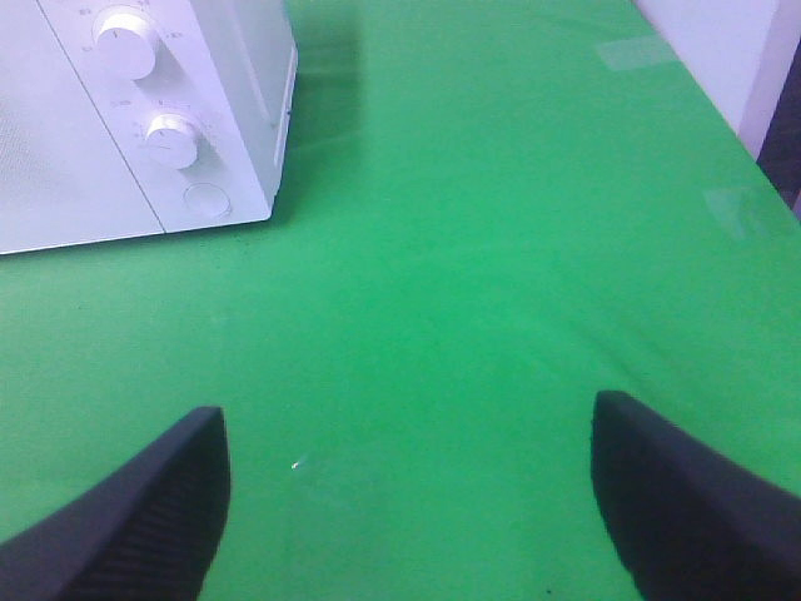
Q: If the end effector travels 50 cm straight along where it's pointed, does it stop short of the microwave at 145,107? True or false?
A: False
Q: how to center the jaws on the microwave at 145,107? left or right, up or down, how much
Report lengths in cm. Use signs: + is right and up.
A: -17.2, 2.6
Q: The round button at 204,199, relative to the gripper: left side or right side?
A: left
